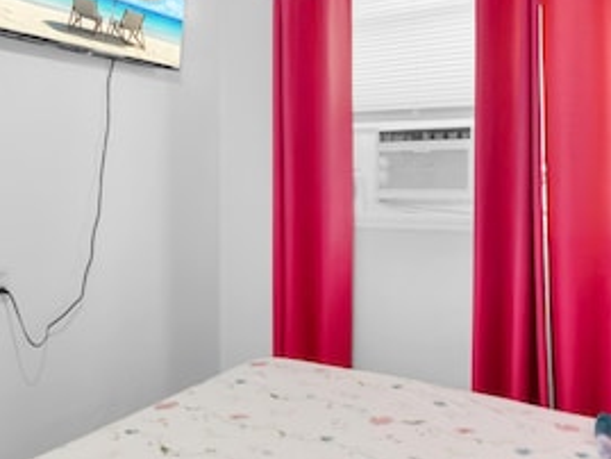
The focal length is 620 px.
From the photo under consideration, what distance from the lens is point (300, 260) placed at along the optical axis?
2733 millimetres

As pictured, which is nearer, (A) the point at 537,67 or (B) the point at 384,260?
(A) the point at 537,67

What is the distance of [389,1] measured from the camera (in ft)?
8.48

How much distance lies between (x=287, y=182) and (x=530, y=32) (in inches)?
42.3

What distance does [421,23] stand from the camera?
2.55 metres

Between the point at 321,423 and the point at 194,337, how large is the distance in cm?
136

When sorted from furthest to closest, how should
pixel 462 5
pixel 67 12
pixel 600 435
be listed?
pixel 462 5
pixel 67 12
pixel 600 435

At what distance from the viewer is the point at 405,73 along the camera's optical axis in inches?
102

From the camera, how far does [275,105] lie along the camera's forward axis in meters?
2.68

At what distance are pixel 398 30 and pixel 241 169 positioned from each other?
94cm

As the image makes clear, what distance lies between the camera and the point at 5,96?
1949 mm

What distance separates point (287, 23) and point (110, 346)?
5.03 feet

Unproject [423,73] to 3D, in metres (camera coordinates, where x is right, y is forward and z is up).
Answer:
(0.46, 2.57, 0.64)

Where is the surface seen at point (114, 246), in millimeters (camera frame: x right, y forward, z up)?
(-780, 2444, -66)

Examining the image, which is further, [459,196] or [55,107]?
[459,196]

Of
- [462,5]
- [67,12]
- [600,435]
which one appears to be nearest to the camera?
[600,435]

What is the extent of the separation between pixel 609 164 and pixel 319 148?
3.44 feet

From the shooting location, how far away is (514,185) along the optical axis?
7.66ft

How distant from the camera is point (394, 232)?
105 inches

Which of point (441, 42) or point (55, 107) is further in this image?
point (441, 42)

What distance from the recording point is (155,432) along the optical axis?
1540mm

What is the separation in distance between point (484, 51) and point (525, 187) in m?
0.51

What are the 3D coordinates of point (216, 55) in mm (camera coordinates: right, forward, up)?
(-439, 2923, 843)
